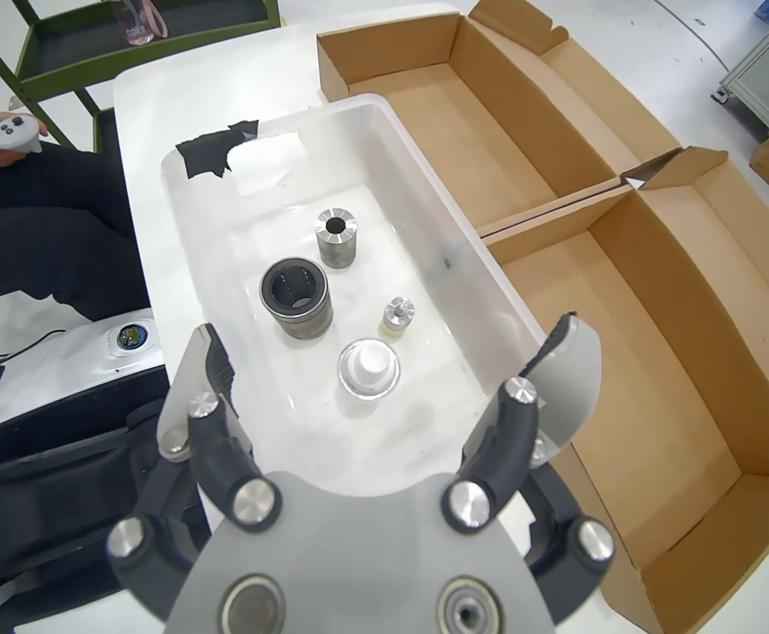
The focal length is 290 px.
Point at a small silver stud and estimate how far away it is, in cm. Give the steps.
Pixel: (398, 312)
Edge pixels: (383, 311), (408, 326)
Size in pixels = √((408 - 383)² + (326 - 311)²) = 29 px
Physical size ≈ 2.4 cm
Depth = focal length · physical size / size in pixels = 290 · 2.4 / 29 = 24.0 cm
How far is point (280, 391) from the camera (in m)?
0.256
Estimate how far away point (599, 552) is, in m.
0.059
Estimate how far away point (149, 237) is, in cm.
30.1
